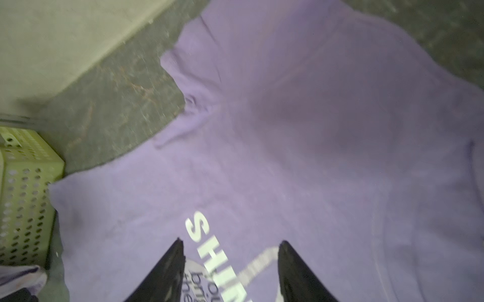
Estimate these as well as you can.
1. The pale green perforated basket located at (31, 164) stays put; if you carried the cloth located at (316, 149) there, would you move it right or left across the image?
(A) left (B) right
(A)
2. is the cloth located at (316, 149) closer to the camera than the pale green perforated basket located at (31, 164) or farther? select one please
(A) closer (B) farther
(A)
